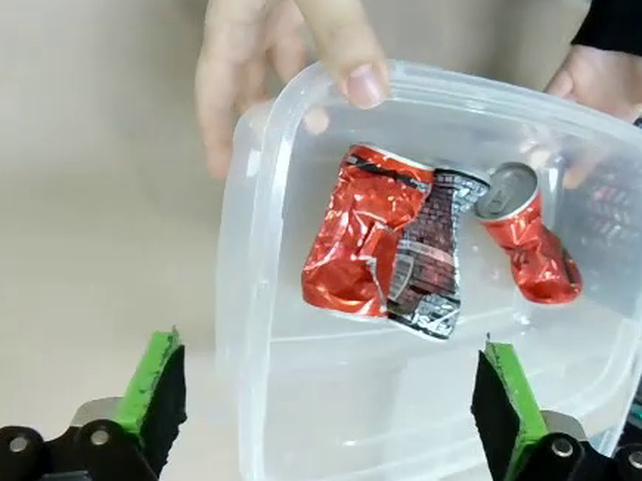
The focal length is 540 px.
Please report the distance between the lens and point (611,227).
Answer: Roughly 14.9 inches.
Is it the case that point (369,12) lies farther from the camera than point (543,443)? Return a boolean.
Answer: True
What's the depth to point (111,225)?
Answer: Roughly 13.8 inches.
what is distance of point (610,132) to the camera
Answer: Roughly 11.9 inches.
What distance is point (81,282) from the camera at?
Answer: Roughly 13.8 inches.
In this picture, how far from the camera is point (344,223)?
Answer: Roughly 12.0 inches.
